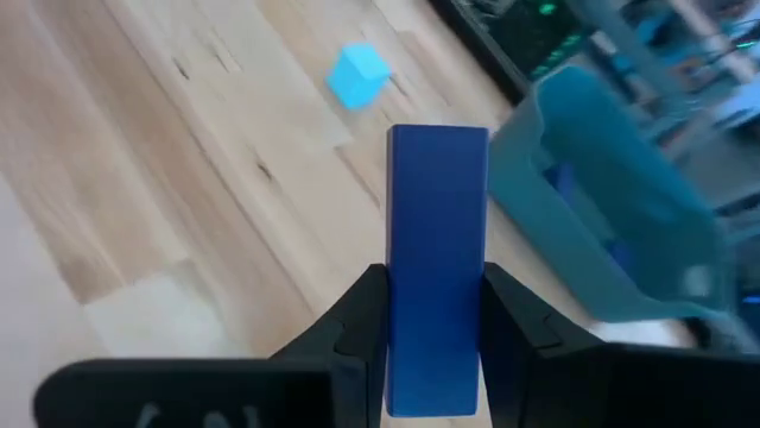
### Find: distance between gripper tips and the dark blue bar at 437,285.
1.7 centimeters.

